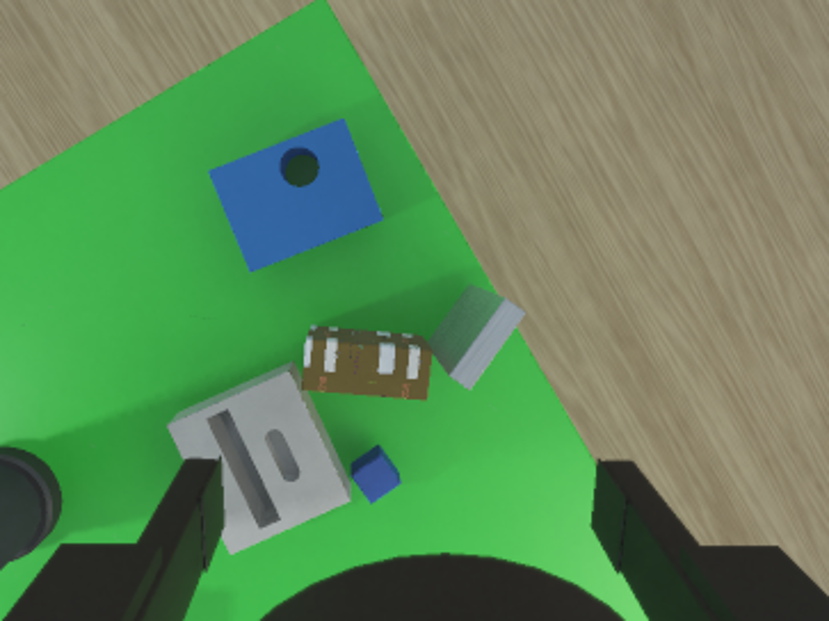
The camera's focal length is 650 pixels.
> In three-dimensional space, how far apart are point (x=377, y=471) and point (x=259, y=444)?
10 cm
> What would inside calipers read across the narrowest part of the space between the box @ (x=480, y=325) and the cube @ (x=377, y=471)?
9 cm
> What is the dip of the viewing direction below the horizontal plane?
81°
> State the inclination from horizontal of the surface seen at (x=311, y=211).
0°
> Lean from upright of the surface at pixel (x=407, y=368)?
90°
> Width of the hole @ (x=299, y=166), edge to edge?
3 cm
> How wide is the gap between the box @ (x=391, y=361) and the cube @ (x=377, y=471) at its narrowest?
6 cm
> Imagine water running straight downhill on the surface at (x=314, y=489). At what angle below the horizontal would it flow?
0°
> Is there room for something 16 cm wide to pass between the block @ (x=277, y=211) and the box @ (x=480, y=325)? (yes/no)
No
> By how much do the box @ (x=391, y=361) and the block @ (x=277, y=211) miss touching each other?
6 cm
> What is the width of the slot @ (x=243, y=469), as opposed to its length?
2 cm
